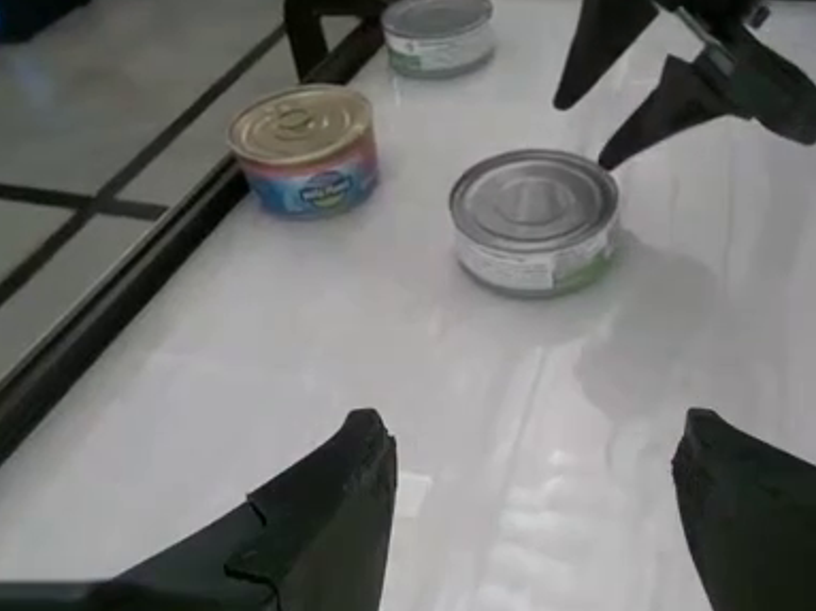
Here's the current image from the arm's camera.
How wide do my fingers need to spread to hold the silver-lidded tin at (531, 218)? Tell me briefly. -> Somewhere near 3 inches.
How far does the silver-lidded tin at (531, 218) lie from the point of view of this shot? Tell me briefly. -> It's roughly 14 inches from the lens.
